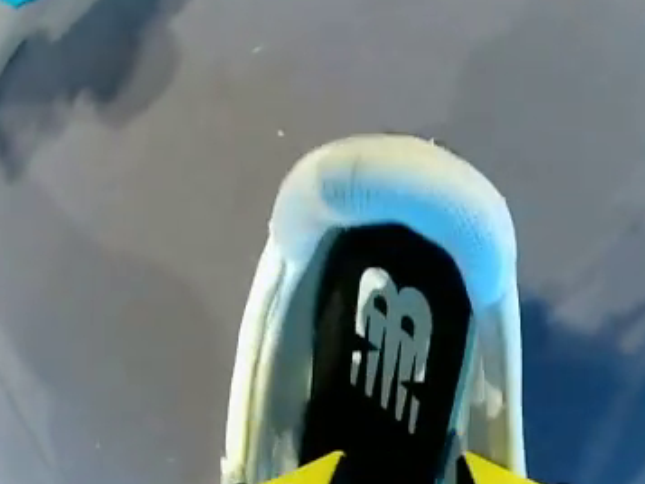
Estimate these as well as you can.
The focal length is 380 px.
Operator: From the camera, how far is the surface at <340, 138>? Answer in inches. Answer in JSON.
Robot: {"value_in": 7.3}
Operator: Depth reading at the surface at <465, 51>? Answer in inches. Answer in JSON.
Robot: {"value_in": 7.0}
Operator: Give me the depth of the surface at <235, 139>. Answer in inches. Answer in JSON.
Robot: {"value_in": 7.7}
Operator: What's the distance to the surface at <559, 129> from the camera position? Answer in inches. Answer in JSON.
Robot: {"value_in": 6.5}
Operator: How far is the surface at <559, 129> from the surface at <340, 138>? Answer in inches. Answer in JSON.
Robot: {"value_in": 4.4}
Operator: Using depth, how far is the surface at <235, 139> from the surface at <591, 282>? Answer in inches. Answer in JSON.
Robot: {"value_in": 7.7}
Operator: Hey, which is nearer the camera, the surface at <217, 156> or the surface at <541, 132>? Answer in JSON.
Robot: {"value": "surface at <541, 132>"}
